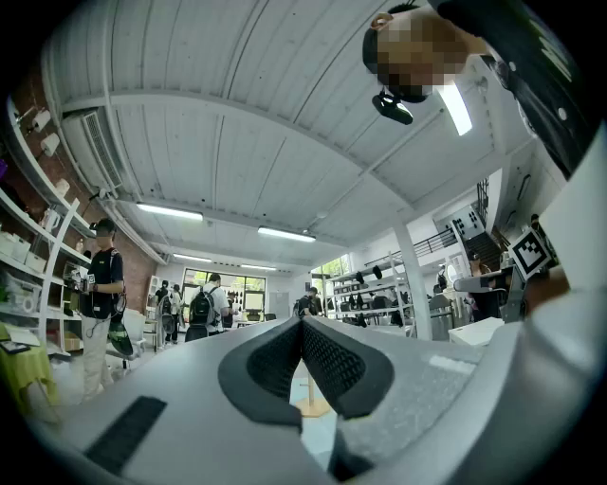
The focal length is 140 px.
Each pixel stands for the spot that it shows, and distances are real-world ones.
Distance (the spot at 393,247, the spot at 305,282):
4.6 m
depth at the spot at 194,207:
2.3 m
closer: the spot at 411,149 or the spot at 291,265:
the spot at 411,149
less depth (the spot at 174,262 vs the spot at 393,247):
the spot at 174,262
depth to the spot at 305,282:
6.5 m
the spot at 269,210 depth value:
2.7 m
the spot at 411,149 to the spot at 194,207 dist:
3.7 m
